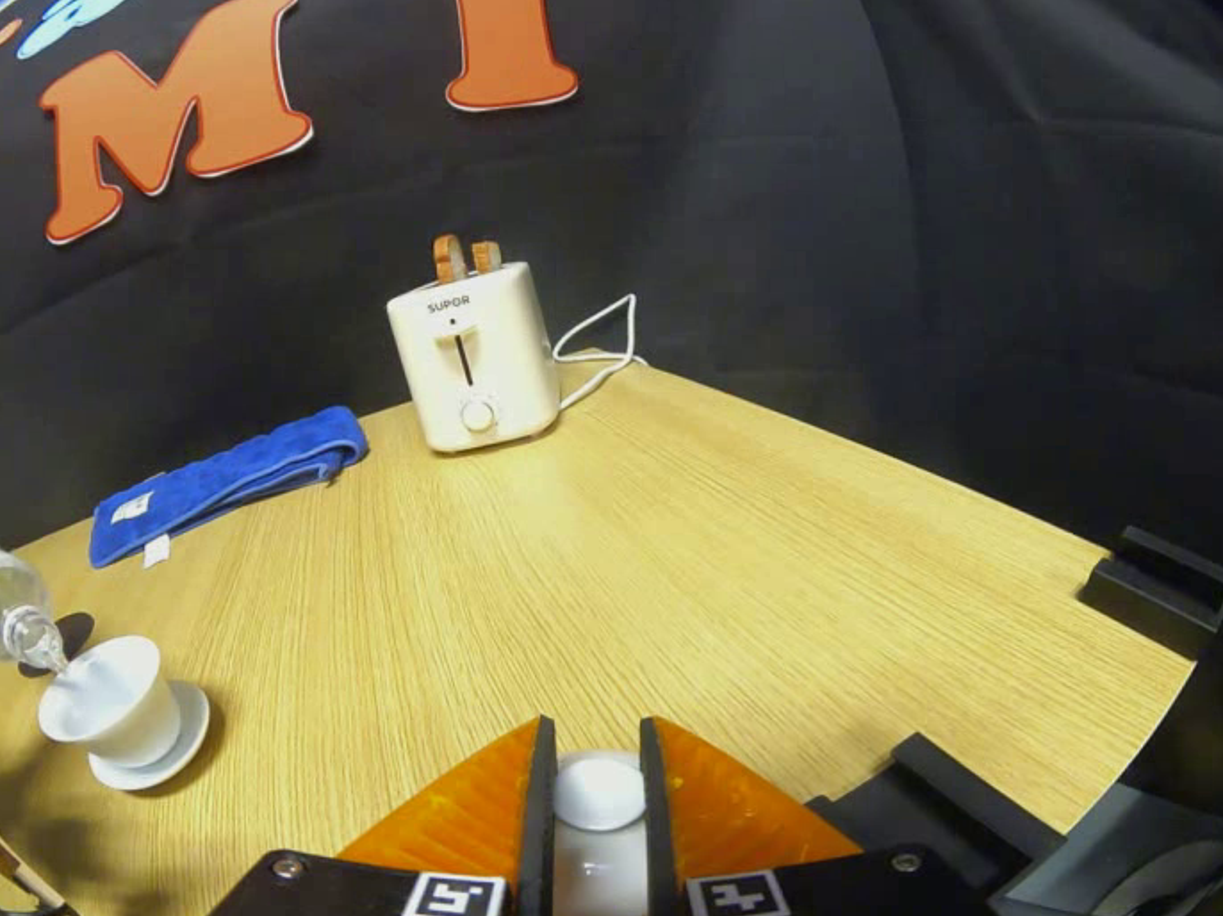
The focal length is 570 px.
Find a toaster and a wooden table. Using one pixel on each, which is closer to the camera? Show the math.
Toaster: at (473, 351), depth ≈ 49.1 cm
Wooden table: at (696, 567), depth ≈ 28.8 cm
Comparison: 28.8 < 49.1
Closer to the camera: wooden table
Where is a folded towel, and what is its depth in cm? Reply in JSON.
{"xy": [230, 483], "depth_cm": 53.1}
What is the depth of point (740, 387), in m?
0.866
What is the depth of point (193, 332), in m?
0.589
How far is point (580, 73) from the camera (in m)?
0.606
